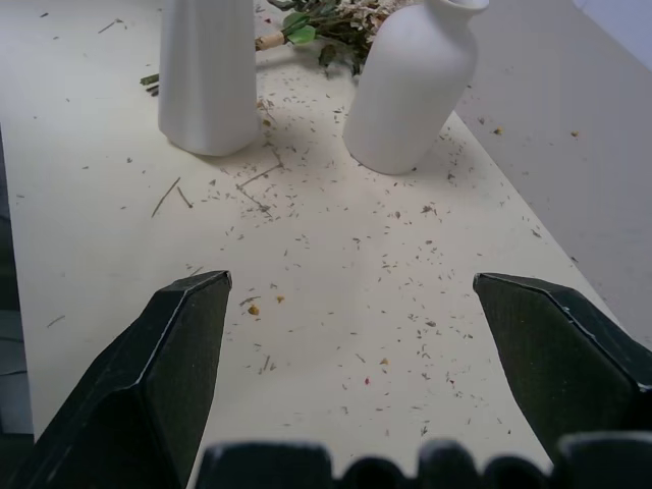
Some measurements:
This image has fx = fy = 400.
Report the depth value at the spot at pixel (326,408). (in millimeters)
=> 244 mm
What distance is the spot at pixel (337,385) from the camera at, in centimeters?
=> 25.3 cm
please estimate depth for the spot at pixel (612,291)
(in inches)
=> 13.9 in
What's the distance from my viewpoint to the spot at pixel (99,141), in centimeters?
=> 30.0 cm
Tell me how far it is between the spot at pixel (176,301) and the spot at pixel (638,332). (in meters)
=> 0.399 m
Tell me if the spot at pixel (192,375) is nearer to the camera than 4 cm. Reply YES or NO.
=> NO
